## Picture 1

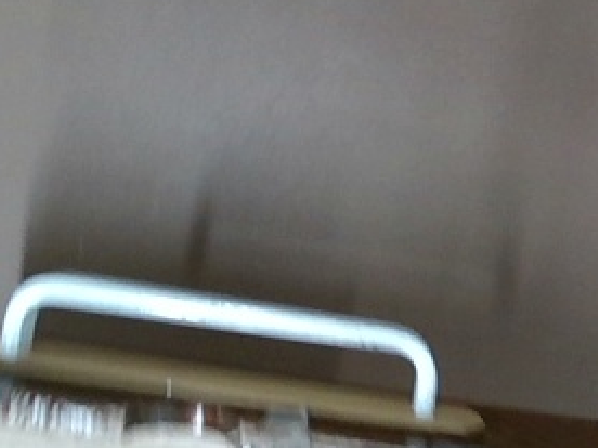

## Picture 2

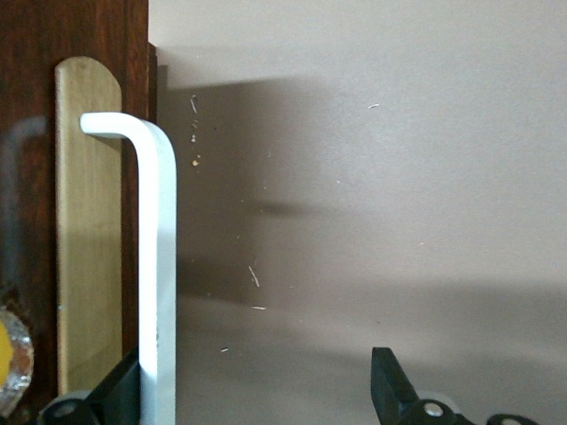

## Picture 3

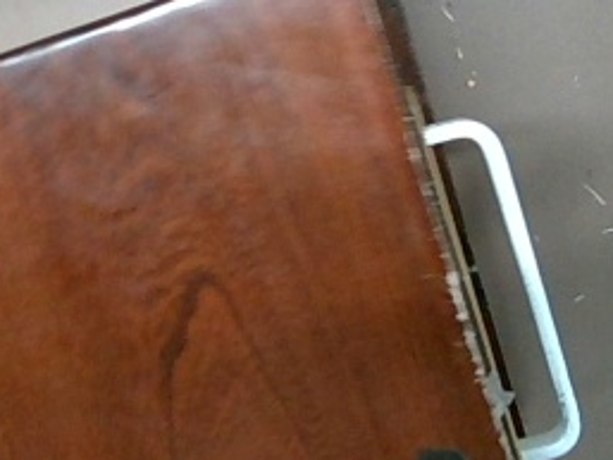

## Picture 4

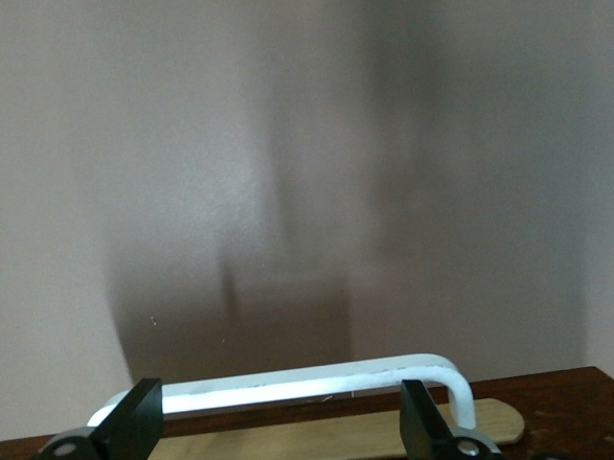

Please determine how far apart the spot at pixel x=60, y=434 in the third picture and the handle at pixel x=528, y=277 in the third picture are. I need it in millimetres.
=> 223 mm
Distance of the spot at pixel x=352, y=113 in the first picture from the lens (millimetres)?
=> 453 mm
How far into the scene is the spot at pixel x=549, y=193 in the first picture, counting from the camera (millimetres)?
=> 444 mm
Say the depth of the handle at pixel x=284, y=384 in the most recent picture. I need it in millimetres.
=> 166 mm
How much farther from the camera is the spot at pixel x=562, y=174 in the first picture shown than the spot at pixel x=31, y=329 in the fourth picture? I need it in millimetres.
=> 123 mm
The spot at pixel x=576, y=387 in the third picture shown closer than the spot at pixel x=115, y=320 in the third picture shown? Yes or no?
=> no
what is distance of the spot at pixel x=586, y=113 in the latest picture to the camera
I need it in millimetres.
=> 277 mm
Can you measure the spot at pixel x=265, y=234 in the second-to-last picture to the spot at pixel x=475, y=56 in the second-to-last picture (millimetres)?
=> 240 mm
